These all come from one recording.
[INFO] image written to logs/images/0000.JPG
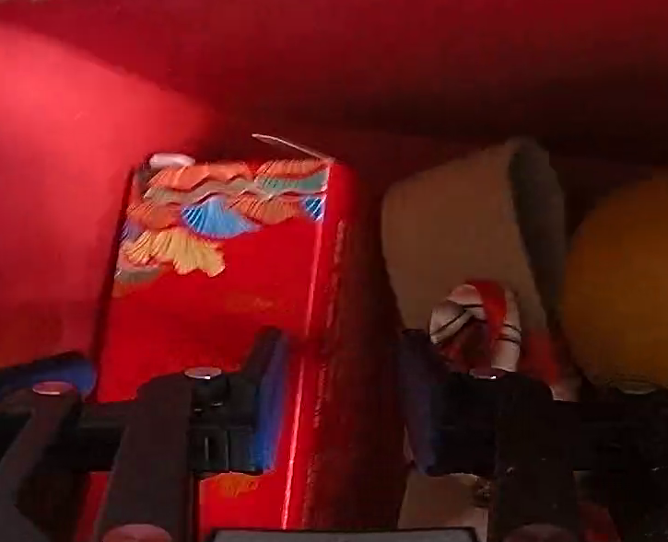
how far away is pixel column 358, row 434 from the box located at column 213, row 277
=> roughly 2.2 in
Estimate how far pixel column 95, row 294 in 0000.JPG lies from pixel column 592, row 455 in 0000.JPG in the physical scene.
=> roughly 6.5 in
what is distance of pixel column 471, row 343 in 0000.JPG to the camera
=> roughly 5.4 in
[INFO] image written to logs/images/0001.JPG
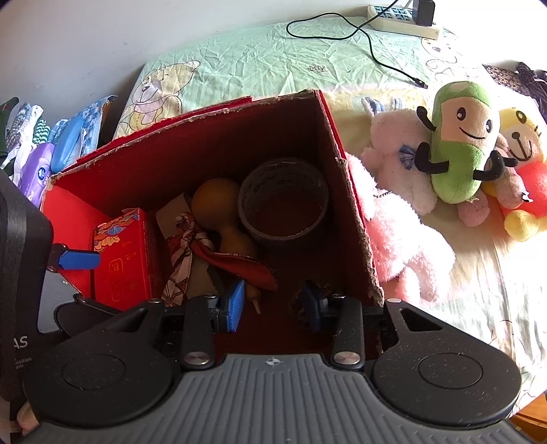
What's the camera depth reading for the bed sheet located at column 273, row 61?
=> roughly 13.6 in
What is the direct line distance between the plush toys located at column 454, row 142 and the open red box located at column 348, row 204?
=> roughly 5.0 in
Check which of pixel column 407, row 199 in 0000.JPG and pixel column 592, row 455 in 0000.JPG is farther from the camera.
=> pixel column 407, row 199 in 0000.JPG
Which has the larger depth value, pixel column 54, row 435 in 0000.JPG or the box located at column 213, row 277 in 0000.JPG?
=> the box located at column 213, row 277 in 0000.JPG
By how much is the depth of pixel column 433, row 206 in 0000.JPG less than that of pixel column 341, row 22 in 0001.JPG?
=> 8.6 in
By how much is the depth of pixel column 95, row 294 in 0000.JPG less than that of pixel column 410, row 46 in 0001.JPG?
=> 4.6 in
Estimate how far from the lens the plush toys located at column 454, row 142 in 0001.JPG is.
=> roughly 6.4 in
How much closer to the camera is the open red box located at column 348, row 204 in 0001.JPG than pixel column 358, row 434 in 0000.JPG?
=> 1.5 in
